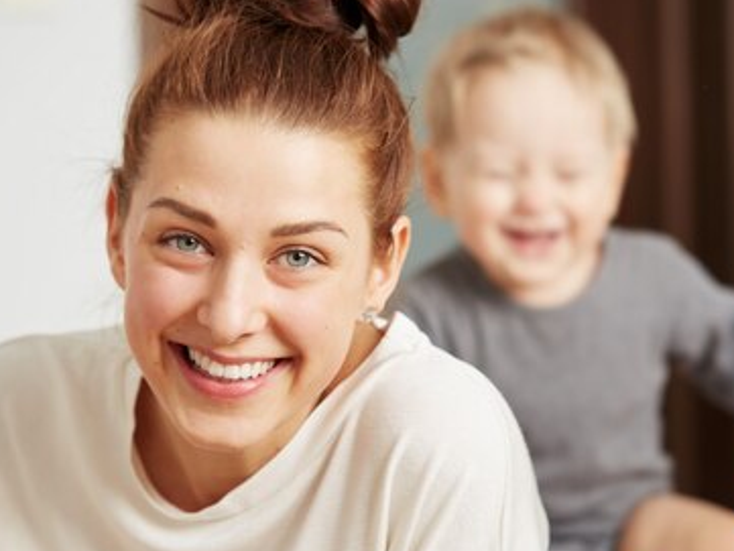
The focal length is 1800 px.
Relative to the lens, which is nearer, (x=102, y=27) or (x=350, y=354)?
(x=350, y=354)

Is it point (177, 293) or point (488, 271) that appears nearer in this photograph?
point (177, 293)

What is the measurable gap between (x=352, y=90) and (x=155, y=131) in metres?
0.12

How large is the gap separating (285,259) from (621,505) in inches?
32.0

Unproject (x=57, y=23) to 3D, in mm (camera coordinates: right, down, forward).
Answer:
(-406, -331, 2367)

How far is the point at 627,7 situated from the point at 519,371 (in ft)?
4.08

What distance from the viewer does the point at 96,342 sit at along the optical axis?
1.24 m

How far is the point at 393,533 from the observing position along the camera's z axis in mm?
1051

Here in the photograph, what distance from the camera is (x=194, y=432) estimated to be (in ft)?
3.41

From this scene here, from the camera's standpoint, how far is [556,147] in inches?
68.4

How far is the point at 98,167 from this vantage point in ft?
7.69

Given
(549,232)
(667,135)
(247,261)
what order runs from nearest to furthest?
(247,261)
(549,232)
(667,135)

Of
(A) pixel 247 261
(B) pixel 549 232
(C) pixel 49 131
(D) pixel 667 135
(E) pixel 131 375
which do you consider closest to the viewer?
(A) pixel 247 261

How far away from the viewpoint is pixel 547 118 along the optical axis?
5.73ft

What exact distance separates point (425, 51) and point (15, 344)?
154cm

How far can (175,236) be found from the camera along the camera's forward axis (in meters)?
1.02

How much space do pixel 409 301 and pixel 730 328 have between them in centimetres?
34

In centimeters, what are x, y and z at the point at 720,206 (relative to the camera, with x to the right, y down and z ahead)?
(56, -11, 282)

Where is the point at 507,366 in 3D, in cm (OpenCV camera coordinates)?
(14, 9, 175)

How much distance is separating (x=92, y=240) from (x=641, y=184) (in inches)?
36.8

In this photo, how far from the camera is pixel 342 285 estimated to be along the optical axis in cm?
104

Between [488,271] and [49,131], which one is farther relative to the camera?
[49,131]

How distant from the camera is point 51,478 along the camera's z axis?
1.20 meters
